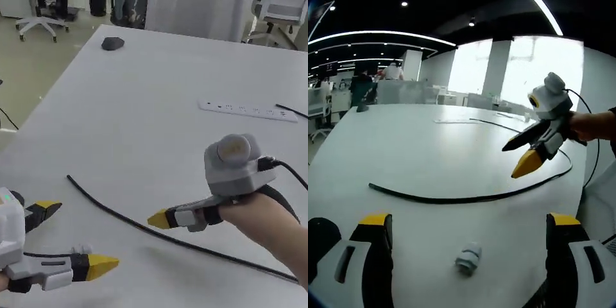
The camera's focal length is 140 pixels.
Camera-to-pixel x=491, y=235 range? No need to be exact.
6 in
In the actual world, pixel x=483, y=222 is how far from pixel x=485, y=63?
A) 163 in
B) 82 in
C) 324 in
D) 645 in
A
For pixel x=468, y=52 and pixel x=500, y=42, whose distance to the camera is larger?
A) pixel x=500, y=42
B) pixel x=468, y=52
B
From pixel x=500, y=42, how far is pixel x=534, y=246?
A) 162 in
B) 348 in
C) 76 in
A
Taking 9 in as the threshold, is pixel x=534, y=246 beyond it from the camera?
A) Yes
B) No
B
does pixel x=424, y=212 sit closer to the lens than pixel x=485, y=63 does
A) Yes
B) No
A
From the camera, how far is pixel x=483, y=222?
A) 13 in
B) 7 in
B
